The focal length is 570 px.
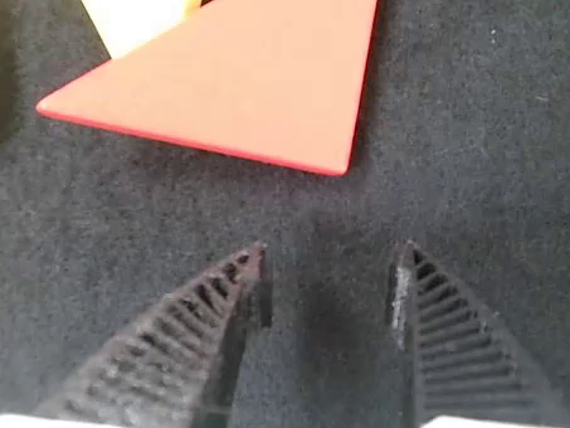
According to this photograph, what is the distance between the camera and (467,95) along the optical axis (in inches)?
5.39

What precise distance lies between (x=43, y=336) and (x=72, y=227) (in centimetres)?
2.8

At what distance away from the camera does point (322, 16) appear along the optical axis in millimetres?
132

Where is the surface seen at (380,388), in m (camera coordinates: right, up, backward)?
(0.023, -0.042, -0.141)

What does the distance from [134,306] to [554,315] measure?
4.01 inches

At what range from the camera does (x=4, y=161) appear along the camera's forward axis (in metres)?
0.150

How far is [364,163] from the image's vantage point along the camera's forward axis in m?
0.140

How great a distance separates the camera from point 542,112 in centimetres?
13.5

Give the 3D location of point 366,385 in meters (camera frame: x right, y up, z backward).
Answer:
(0.020, -0.041, -0.141)

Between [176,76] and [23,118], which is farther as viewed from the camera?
[23,118]

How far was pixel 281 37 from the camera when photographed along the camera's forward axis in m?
0.130

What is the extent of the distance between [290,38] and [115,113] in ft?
0.143

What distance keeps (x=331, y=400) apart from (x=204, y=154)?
6.8 centimetres

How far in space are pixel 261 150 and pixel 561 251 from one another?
7.6cm

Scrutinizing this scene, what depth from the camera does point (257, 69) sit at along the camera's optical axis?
12.8cm

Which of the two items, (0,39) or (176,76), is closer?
(176,76)

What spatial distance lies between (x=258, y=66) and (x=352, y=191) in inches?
1.51

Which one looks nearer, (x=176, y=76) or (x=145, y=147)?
(x=176, y=76)

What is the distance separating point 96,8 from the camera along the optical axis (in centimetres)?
13.8

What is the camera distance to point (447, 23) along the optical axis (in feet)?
0.448

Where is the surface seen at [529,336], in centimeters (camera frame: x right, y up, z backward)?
(5.8, -2.9, -13.7)
